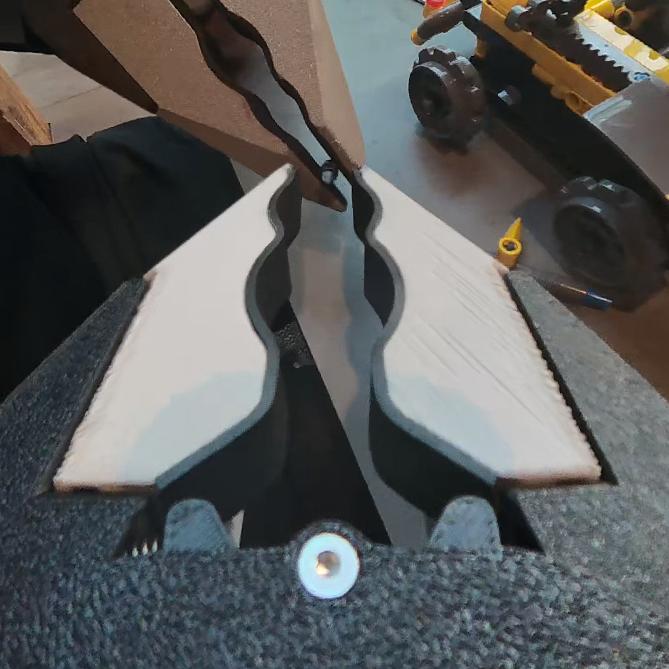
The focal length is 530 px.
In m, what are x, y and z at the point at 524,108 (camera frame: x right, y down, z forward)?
(0.071, -0.086, 0.187)

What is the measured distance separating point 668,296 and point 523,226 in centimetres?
5.2

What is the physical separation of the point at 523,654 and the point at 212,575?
0.029m

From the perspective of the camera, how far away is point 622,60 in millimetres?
150

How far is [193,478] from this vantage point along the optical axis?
2.70 inches

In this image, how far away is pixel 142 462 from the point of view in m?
0.069

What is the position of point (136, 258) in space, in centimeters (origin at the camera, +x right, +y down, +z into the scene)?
(-12.2, -5.0, 32.1)

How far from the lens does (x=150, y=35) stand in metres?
0.142

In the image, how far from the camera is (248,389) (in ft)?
0.253

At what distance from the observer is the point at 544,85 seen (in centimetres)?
18.1

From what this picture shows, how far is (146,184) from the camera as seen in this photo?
0.342m

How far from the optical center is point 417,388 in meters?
0.078

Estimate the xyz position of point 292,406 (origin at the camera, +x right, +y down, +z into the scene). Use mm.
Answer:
(-15, 21, 189)

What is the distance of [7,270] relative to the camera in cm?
23.9

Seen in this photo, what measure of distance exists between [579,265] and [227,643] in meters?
0.165

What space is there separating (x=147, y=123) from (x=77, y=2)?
25.0 centimetres
